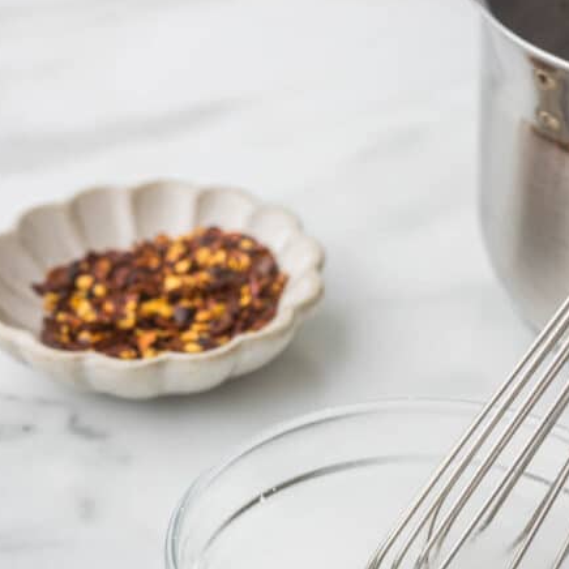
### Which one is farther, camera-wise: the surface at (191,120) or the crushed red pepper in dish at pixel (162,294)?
The surface at (191,120) lies farther out.

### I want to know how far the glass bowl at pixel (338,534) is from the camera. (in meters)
Approximately 0.617 m.

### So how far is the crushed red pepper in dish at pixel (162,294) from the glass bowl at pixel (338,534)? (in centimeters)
I'd say 14.1 cm.

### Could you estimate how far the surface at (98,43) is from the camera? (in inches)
37.1 in from the camera.

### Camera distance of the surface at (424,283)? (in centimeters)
About 78.4 cm.

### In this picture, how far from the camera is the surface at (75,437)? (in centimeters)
Maybe 70.1 cm.

